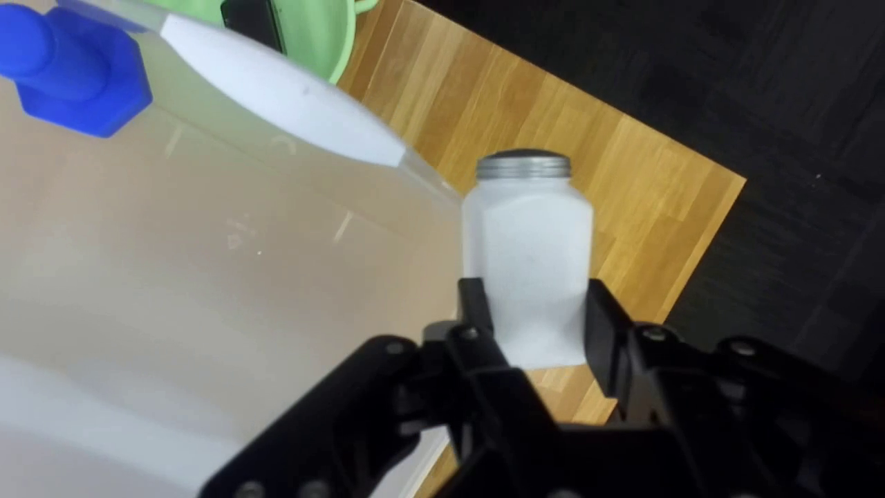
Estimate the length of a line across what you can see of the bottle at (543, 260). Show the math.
Physical span ≈ 4.0 cm
Endpoints: (463, 260), (590, 260)
Span in pixels = 590 - 463 = 127 px
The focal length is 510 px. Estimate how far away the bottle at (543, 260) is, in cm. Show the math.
Depth = focal length · physical span / span in pixels = 510 · 4.0 / 127 = 16.1 cm
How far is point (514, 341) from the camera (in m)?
0.158
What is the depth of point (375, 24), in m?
0.413
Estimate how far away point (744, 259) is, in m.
1.469
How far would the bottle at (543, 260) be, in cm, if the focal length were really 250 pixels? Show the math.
Depth = focal length · physical span / span in pixels = 250 · 4.0 / 127 = 7.9 cm
